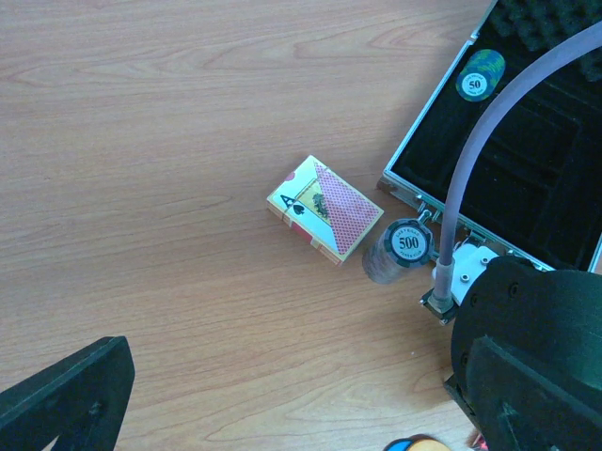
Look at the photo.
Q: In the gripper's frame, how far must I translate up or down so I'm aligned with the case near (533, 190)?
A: Down 4.8cm.
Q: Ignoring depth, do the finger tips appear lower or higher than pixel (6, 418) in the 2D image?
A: Higher.
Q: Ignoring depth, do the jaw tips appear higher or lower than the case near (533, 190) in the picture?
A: Lower.
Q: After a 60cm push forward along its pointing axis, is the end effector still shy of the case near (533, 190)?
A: No.
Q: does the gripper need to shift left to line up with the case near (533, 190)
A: No.
